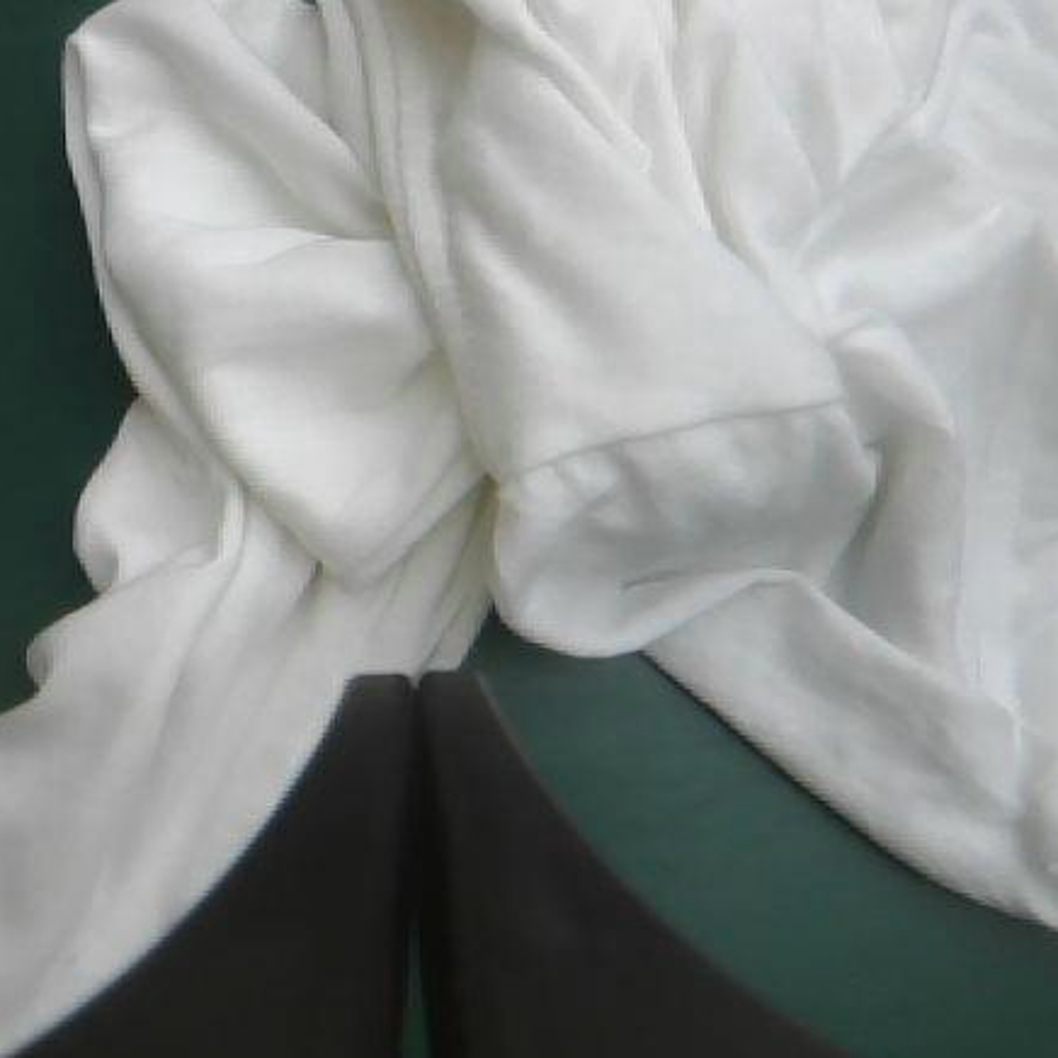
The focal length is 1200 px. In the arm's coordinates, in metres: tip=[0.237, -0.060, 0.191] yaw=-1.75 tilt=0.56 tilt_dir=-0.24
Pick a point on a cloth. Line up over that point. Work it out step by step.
Cloth: at (634, 285)
Going straight down, the gripper lands at: (403, 724)
Offset right in the picture ≈ 0.041 m
Offset up in the picture ≈ 0.073 m
Picture right, in the arm's axes = (cos(yaw), sin(yaw)) = (cos(-1.75), sin(-1.75)) = (-0.178, -0.984)
Picture up, in the arm's axes = (-sin(yaw), cos(yaw)) = (0.984, -0.178)
Move = offset right · picture right + offset up · picture up = 0.041 · (-0.178, -0.984) + 0.073 · (0.984, -0.178) = (0.065, -0.053) m
Goal = tip + move = (0.237, -0.060) + (0.065, -0.053) = (0.302, -0.113) m
Length of the move = √(0.065² + (-0.053)²) = 0.084 m
Lined up to begin with (within 0.02 m)? 0.084 ≥ 0.02, so no
